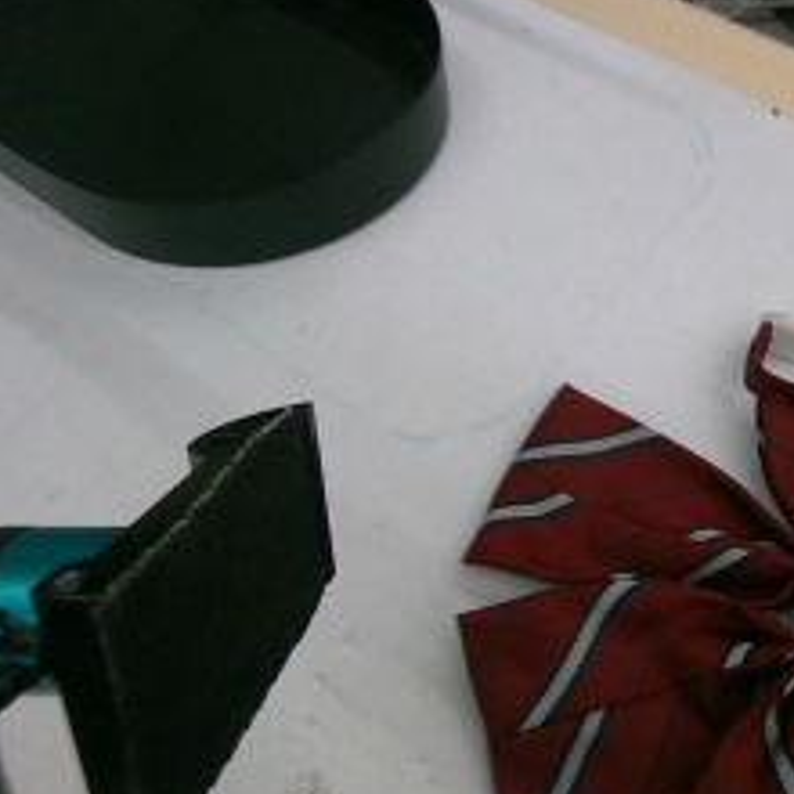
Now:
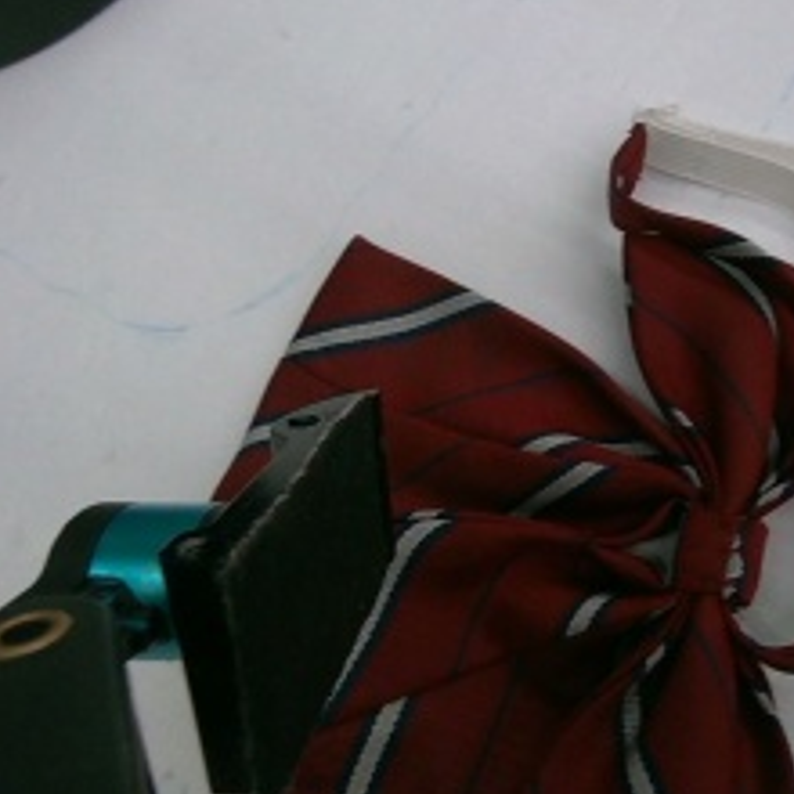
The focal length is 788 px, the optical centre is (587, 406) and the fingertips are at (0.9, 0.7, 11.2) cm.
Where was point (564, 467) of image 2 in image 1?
[719, 551]
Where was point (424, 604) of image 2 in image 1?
[618, 641]
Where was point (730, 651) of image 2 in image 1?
out of view
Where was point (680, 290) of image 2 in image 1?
out of view
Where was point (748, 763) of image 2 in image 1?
out of view
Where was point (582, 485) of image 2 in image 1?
[732, 564]
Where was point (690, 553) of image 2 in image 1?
out of view
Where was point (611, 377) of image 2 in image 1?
[749, 492]
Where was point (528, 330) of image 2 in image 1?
[688, 456]
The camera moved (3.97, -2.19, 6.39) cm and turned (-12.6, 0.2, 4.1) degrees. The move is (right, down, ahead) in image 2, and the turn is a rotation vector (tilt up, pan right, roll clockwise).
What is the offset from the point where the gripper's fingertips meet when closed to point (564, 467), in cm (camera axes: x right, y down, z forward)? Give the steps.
Same point in image 1: (719, 551)
Lens distortion: small
Corrected for the turn = (719, 551) rotated by (12.6, -0.2, -4.1) degrees = (718, 367)
Parallax in x = 718 - 564 = 154 px
Pixels from centre = 718 - 587 = 131 px
Depth = (focal length · move right - pixels from centre · move ahead) / parallax = (788 · 3.97 - 131 · 6.39) / 154 = (3128.36 - 837.09) / 154 = 2291.27 / 154 = 14.9 cm
Right of the camera = (x - centre x) · depth / focal length = (564 - 587) · 14.9 / 788 = -0.4 cm
Down from the camera = (y - centre y) · depth / focal length = (467 - 406) · 14.9 / 788 = 1.2 cm
Offset = (right, down, depth) - fingertips = (-0.4, 1.2, 14.9) - (0.9, 0.7, 11.2) = (-1.3, 0.5, 3.7) cm
Between the fingers? no
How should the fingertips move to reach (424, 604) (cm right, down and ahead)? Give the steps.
Same point in image 1: (618, 641)
Lens distortion: small
Corrected for the turn = (618, 641) rotated by (12.6, -0.2, -4.1) degrees = (624, 459)
Parallax in x = 624 - 424 = 200 px
Pixels from centre = 624 - 587 = 37 px
Depth = (focal length · move right - pixels from centre · move ahead) / parallax = (788 · 3.97 - 37 · 6.39) / 200 = (3128.36 - 236.43) / 200 = 2891.93 / 200 = 14.5 cm
Right of the camera = (x - centre x) · depth / focal length = (424 - 587) · 14.5 / 788 = -3.0 cm
Down from the camera = (y - centre y) · depth / focal length = (604 - 406) · 14.5 / 788 = 3.6 cm
Offset = (right, down, depth) - fingertips = (-3.0, 3.6, 14.5) - (0.9, 0.7, 11.2) = (-3.9, 2.9, 3.3) cm
Between the fingers? no
